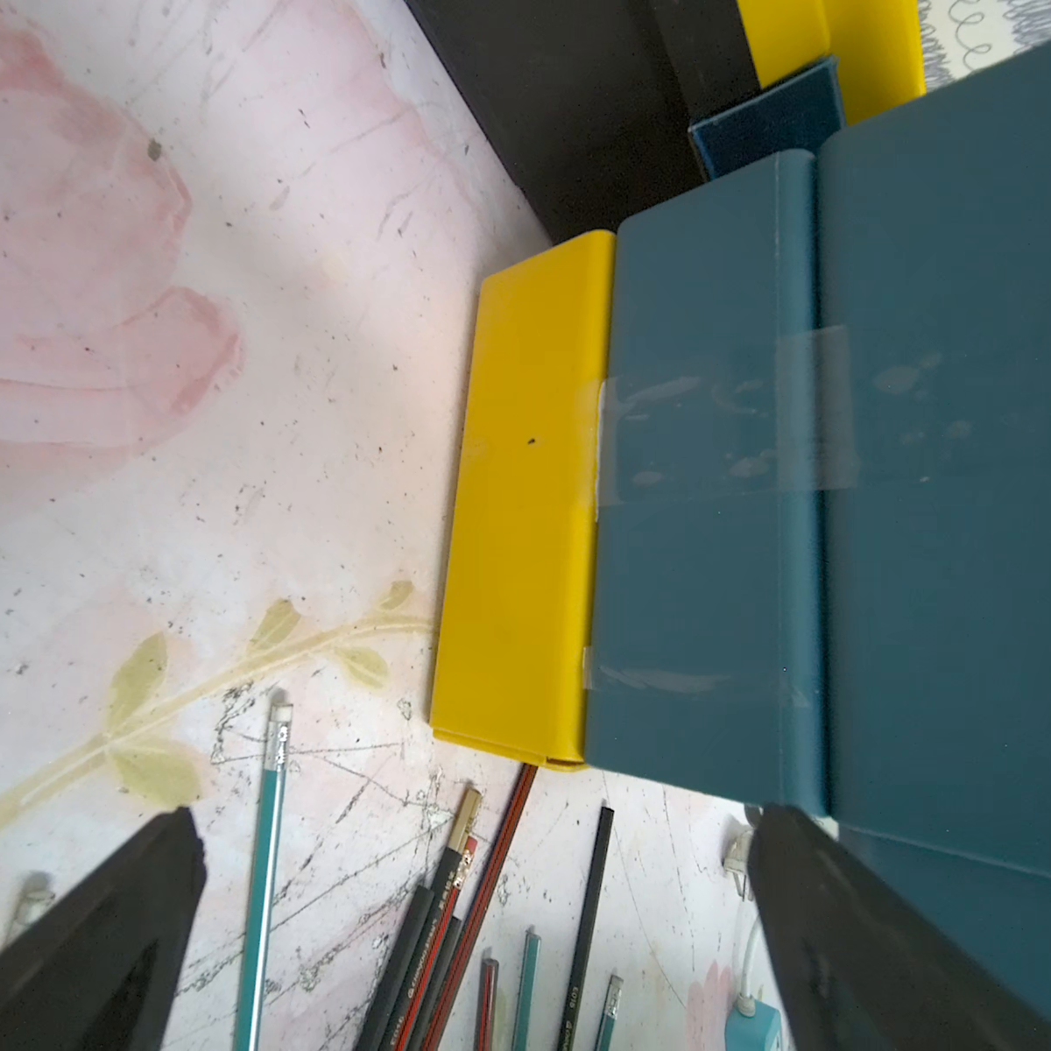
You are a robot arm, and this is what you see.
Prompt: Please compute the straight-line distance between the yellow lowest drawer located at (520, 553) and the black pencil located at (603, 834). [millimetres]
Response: 217

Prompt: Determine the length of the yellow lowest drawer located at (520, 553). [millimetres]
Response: 202

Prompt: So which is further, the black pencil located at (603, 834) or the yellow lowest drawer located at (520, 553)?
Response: black pencil

